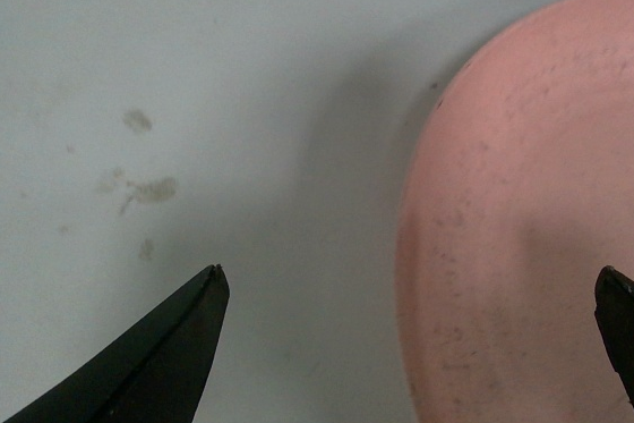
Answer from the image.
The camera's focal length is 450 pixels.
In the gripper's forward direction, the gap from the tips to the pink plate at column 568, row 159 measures 7.3 cm.
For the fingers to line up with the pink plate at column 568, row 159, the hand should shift 7.0 cm to the right.
